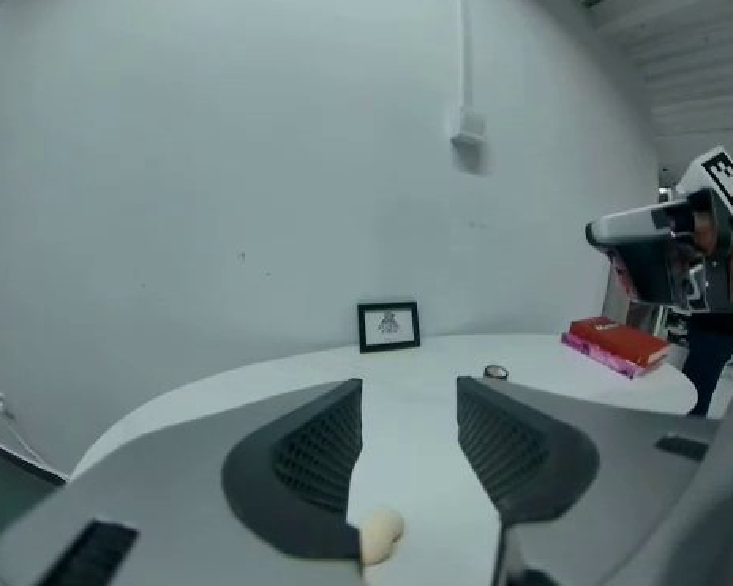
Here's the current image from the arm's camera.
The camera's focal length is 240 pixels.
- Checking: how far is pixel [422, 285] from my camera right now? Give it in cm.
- ~60.2 centimetres
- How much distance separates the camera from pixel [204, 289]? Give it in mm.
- ~487 millimetres
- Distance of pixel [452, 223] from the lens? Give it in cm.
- ~57.8 centimetres
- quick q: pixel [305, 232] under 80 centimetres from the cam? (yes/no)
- yes
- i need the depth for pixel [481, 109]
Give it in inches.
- ~20.0 inches
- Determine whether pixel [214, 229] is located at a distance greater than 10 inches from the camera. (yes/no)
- yes
